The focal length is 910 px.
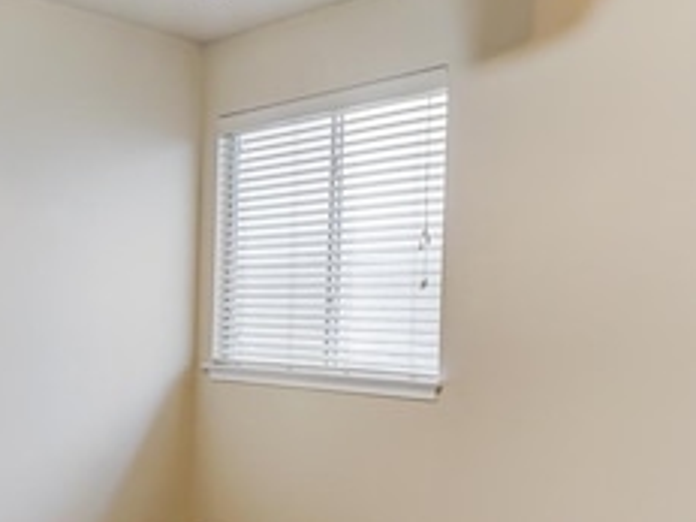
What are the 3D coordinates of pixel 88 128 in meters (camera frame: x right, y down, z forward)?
(-1.13, -0.58, 3.85)

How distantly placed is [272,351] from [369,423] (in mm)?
636

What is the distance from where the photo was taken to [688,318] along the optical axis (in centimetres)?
305

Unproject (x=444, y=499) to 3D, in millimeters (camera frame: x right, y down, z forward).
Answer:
(326, 880, 3467)

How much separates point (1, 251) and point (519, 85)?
200cm

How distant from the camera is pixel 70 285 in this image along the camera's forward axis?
375 cm

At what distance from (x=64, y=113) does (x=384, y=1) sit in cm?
135

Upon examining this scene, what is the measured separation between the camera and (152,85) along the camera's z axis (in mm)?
4154

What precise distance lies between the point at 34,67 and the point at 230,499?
2.12m

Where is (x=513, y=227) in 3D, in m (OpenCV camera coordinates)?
(0.53, -0.10, 3.41)

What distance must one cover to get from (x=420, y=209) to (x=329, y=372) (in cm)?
76

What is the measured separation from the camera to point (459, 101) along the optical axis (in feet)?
11.7

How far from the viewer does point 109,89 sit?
3.96m

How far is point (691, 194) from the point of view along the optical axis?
3069mm

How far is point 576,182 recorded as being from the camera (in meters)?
3.29

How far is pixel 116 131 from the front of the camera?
13.1ft

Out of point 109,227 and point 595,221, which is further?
point 109,227

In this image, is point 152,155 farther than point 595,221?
Yes

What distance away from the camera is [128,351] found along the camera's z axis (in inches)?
157

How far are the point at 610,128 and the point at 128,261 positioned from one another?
6.49ft
